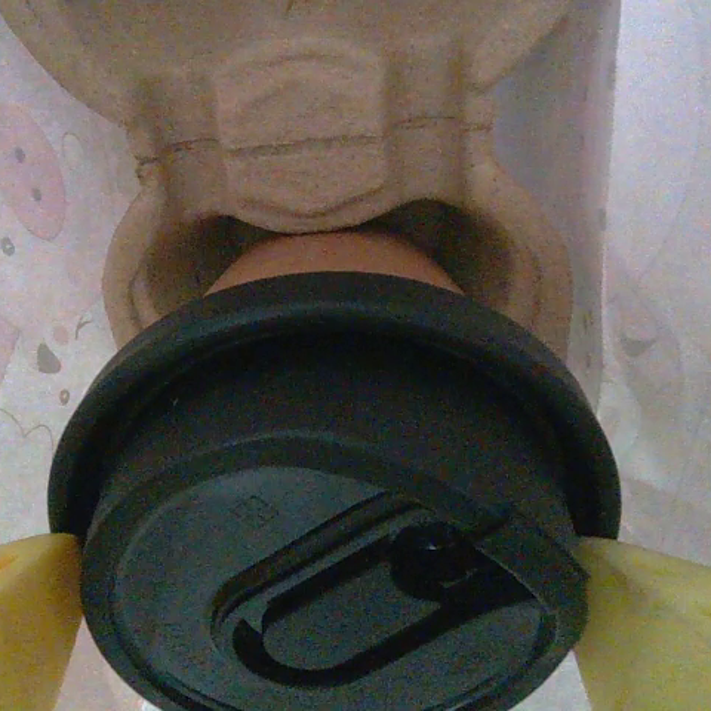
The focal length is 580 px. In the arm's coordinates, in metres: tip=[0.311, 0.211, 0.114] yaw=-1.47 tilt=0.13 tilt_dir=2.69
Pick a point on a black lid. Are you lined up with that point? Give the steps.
Black lid: pixel (329, 482)
Going straight down, the gripper lands at: (324, 563)
Gap right in the image ≈ 0.001 m
Gap up in the image ≈ 0.026 m
Image right, in the arm's axes = (cos(yaw), sin(yaw)) = (cos(-1.47), sin(-1.47)) = (0.101, -0.995)
Image up, in the arm's axes = (-sin(yaw), cos(yaw)) = (0.995, 0.101)
Move = gap right * image right + gap up * image up = 0.001 * (0.101, -0.995) + 0.026 * (0.995, 0.101) = (0.026, 0.002) m
Target = tip + move = (0.311, 0.211) + (0.026, 0.002) = (0.337, 0.213) m
Distance to move = sqrt(0.026^2 + 0.002^2) = 0.026 m
Lined up (within 0.02 m)? 0.026 >= 0.02, so no
